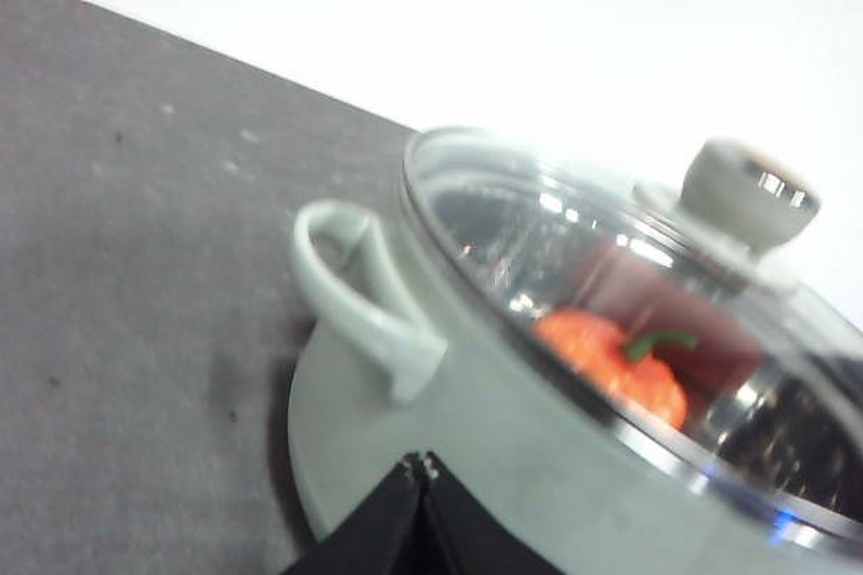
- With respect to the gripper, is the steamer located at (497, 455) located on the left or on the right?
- right
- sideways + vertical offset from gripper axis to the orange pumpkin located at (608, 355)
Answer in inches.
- right by 3.4 inches, down by 1.4 inches
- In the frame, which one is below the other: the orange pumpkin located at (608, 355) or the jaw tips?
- the jaw tips
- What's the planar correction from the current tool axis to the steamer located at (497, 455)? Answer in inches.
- right by 0.9 inches, down by 0.9 inches
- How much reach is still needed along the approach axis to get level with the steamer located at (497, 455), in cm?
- 4.6 centimetres
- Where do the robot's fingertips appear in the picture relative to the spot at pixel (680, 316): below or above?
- below
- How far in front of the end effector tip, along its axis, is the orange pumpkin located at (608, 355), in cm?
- 15.9 centimetres
